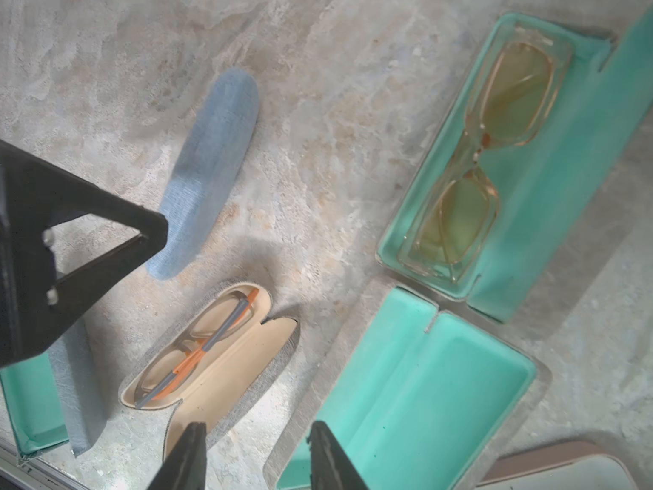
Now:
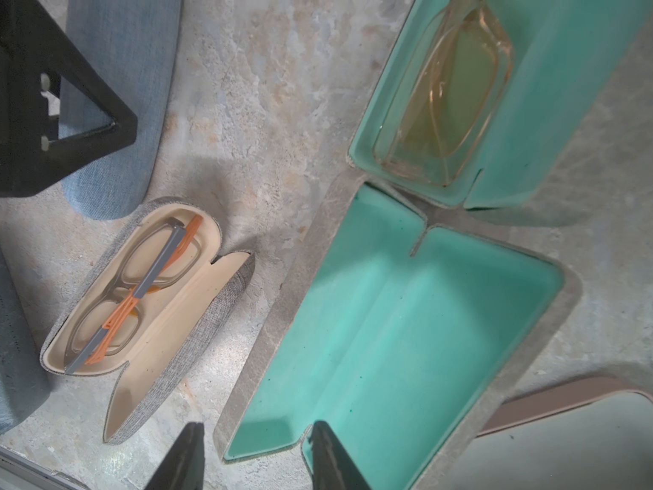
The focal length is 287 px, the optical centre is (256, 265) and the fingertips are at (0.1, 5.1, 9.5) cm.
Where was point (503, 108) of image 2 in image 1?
[494, 234]
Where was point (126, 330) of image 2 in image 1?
[187, 374]
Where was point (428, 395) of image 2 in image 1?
[439, 448]
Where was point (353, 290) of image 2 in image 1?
[378, 356]
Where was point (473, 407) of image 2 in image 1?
[475, 461]
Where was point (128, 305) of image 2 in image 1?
[197, 357]
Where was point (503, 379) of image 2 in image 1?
[497, 441]
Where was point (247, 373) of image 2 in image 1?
[296, 421]
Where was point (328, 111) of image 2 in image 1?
[361, 215]
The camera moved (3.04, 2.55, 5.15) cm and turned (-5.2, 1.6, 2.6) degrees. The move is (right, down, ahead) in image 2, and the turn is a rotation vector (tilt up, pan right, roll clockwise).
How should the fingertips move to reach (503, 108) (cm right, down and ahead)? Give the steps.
In image 1: (494, 234)
Lens distortion: small, but non-square pixels can throw off triangulation
Depth ≈ 13.3 cm
Right of the camera ≈ 11.5 cm
Down from the camera ≈ -6.8 cm
Offset = (right, down, depth) - fingertips = (11.5, -6.8, 13.3) - (0.1, 5.1, 9.5) = (11.4, -11.9, 3.8) cm
Would the fingertips close on that exact spot? no
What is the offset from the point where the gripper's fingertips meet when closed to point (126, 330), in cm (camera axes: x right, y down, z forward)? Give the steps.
In image 1: (187, 374)
Lens distortion: small
With the camera's turn undone = (187, 374) rotated by (5.2, -1.6, -2.6) degrees = (185, 349)
Shift in x = 185 - 126 = 59 px
Pixels from centre = 185 - 256 = -71 px
Depth = (focal length · move right - pixels from centre · move ahead) / shift = (287 · 3.04 - (-71) · 5.15) / 59 = (872.48 - (-365.65)) / 59 = 1238.13 / 59 = 21.0 cm
Right of the camera ≈ -9.6 cm
Down from the camera ≈ 4.4 cm
Offset = (right, down, depth) - fingertips = (-9.6, 4.4, 21.0) - (0.1, 5.1, 9.5) = (-9.7, -0.7, 11.5) cm
Would the fingertips close on that exact spot? no
